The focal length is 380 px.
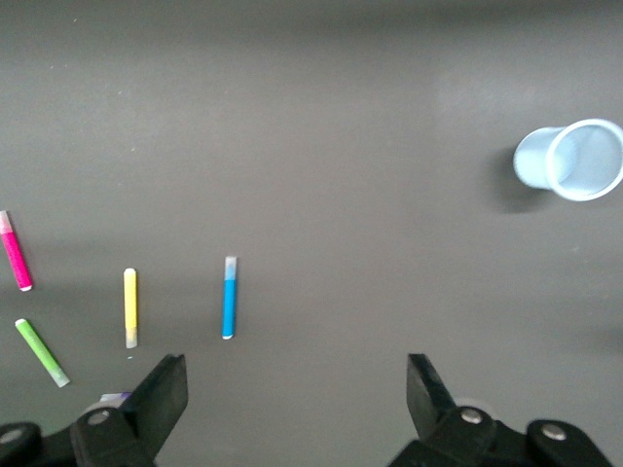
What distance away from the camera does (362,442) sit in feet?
2.043

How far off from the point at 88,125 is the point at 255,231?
295 mm

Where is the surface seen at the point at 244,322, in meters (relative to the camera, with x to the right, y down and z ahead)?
(-0.110, 0.139, 0.598)

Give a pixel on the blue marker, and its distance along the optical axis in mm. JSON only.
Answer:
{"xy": [230, 297], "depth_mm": 583}

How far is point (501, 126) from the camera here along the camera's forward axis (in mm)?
514

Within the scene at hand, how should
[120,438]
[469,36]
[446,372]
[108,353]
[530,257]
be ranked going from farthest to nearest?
[108,353] > [446,372] > [530,257] > [469,36] > [120,438]

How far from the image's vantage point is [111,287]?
0.604 meters

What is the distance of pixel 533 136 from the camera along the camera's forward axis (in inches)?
19.43

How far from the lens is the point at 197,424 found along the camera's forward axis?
2.101ft

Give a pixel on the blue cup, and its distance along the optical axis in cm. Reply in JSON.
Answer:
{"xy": [574, 161], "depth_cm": 50.0}

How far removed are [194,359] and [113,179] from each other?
0.313 meters

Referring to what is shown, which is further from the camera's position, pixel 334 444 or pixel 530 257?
pixel 334 444

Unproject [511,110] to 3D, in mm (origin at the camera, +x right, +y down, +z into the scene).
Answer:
(269, -170, 509)

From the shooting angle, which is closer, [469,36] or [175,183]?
[469,36]

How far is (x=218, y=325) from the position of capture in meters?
0.602

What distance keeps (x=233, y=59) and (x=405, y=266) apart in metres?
0.385

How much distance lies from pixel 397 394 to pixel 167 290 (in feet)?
1.322

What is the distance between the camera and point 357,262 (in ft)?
1.855

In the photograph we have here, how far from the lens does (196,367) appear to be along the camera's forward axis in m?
0.619
